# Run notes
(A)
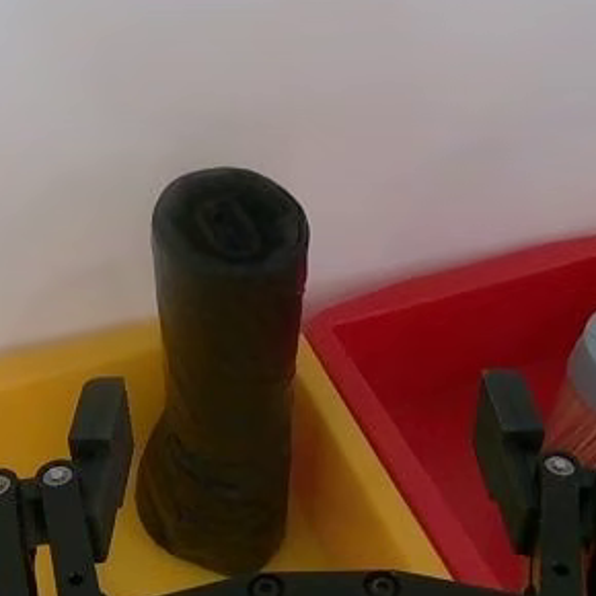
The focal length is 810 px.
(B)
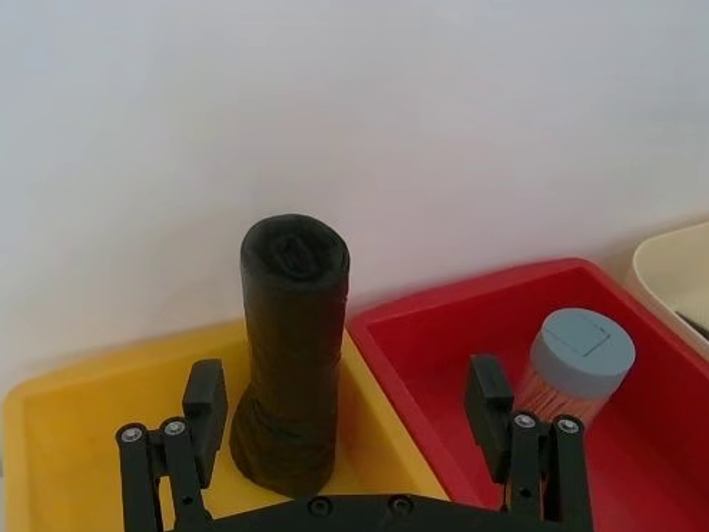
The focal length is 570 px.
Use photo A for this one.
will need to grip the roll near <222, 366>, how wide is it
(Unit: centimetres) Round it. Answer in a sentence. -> It measures about 4 cm.
